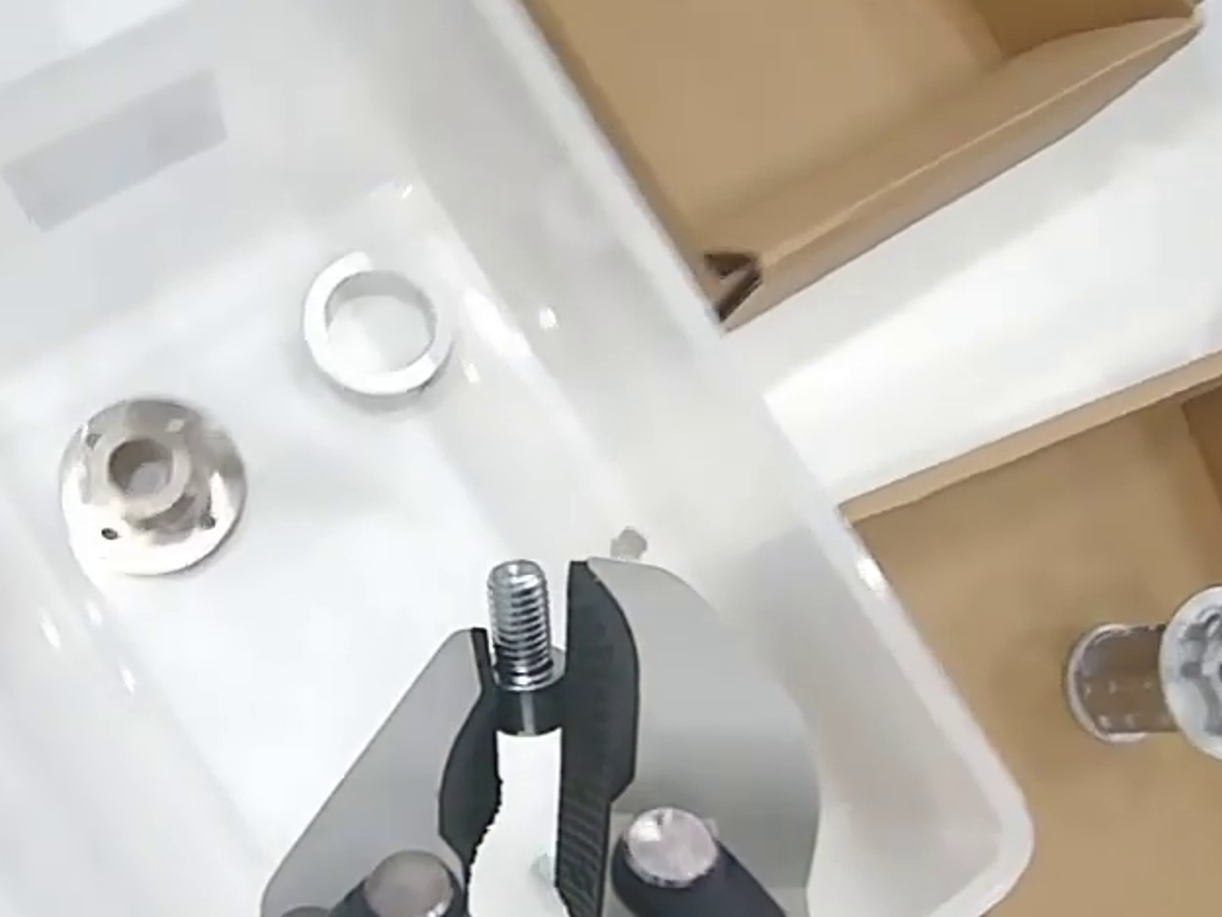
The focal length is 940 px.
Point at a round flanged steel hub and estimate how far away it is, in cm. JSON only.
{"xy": [155, 491], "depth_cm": 29.8}
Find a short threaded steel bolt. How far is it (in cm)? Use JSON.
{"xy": [517, 626], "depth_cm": 11.5}
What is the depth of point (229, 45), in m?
0.244
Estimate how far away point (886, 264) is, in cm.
35.2
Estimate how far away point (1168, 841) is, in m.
0.343
